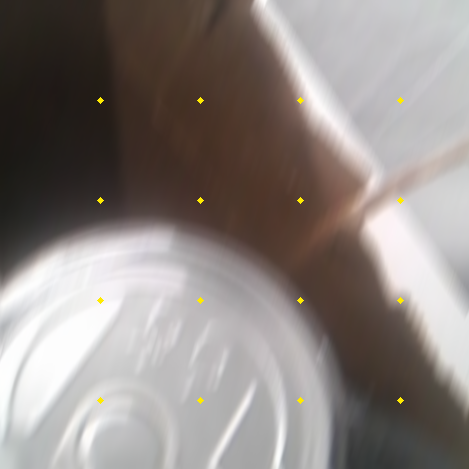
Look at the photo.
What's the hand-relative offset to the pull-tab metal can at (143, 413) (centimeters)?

Left: 0.0 cm, up: 2.1 cm, back: 2.7 cm

